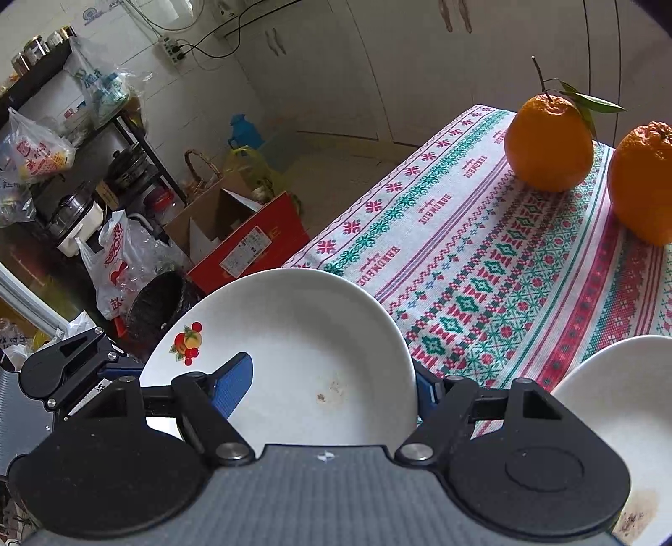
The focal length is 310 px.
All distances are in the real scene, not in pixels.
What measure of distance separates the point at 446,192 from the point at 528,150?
0.266 ft

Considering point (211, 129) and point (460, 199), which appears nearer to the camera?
point (460, 199)

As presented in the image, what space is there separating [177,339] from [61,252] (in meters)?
1.21

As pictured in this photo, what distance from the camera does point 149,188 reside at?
4.179 feet

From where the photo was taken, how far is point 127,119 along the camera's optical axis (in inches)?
34.88

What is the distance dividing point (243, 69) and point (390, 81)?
905 millimetres

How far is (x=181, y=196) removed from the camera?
1.18 metres

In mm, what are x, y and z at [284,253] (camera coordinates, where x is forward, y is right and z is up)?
(812, -105, 90)

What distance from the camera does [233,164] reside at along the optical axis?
109.1 cm

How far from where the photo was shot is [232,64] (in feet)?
4.19

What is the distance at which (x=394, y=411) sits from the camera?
122 millimetres

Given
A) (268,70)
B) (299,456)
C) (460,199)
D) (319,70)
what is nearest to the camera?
(299,456)

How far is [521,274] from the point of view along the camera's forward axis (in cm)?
17.7

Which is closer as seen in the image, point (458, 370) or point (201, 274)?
point (458, 370)

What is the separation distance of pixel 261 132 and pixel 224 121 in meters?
0.22

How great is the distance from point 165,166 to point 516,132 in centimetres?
157.3

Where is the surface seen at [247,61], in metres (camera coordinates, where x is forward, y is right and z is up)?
(1.256, -0.400, 1.163)

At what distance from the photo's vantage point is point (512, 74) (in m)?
0.59

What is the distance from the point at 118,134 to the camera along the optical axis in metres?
1.11

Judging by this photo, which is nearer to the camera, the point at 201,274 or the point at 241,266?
the point at 201,274

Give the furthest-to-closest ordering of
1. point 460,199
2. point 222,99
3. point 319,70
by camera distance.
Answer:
point 222,99, point 319,70, point 460,199

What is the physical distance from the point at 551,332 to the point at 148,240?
113.6 cm

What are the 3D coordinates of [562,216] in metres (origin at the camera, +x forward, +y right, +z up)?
(0.187, 0.184, 0.056)
